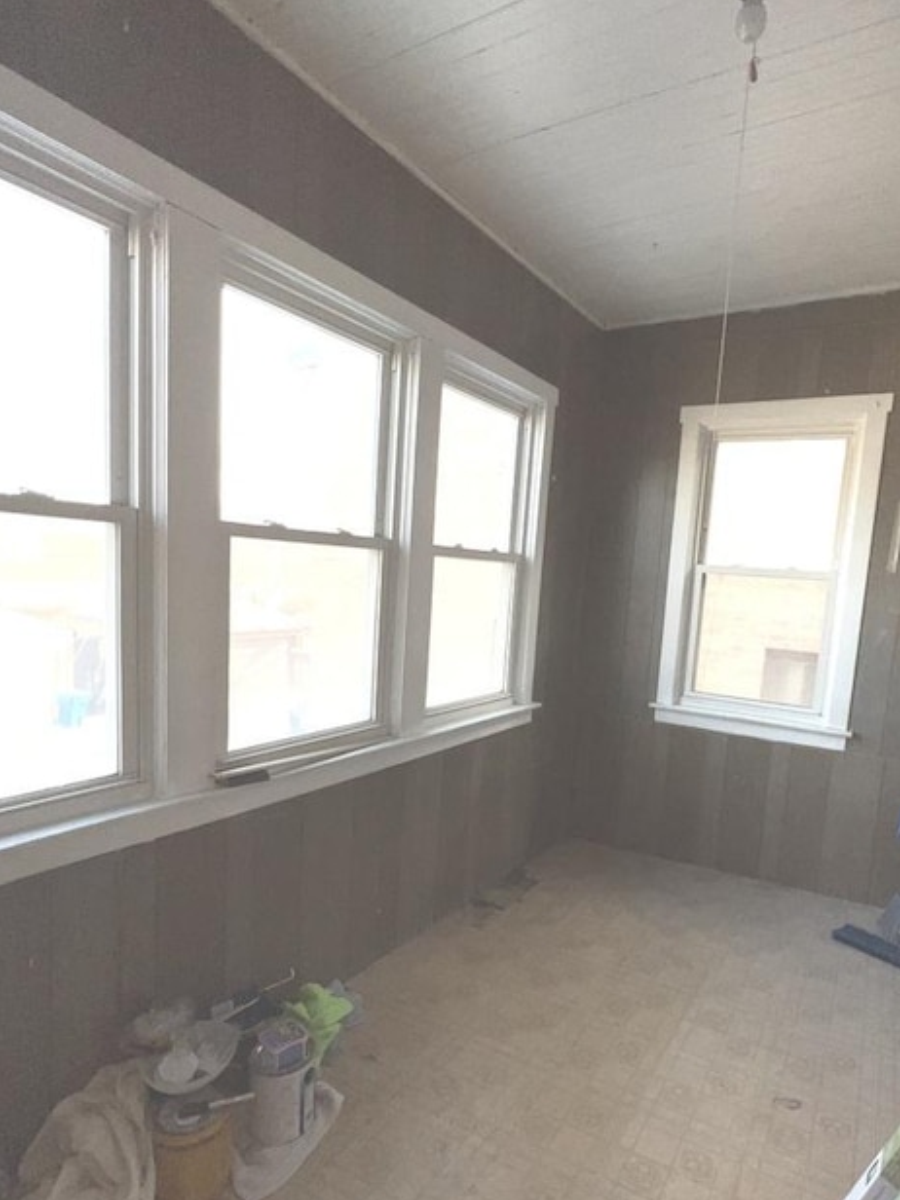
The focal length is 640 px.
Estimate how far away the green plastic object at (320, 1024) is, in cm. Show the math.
Opposite edges: (353, 1000), (313, 1059)
True size ~ 19.1 cm
Size in pixels = sqrt((353 - 313)**2 + (1059 - 1000)**2) = 71 px
Distance from the camera = focal length * true size / size in pixels = 640 * 19.1 / 71 = 172.2 cm
